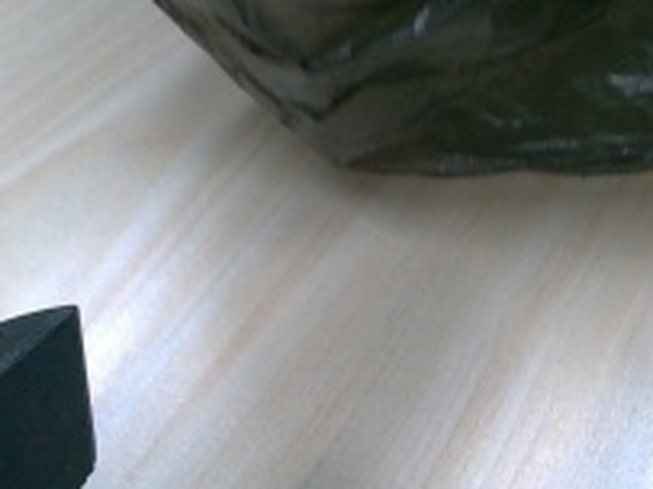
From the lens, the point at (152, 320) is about 15.0 cm away.
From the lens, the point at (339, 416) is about 13.6 cm away.
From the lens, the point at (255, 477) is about 12.9 cm away.
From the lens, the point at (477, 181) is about 17.1 cm away.
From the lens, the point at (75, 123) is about 18.5 cm away.
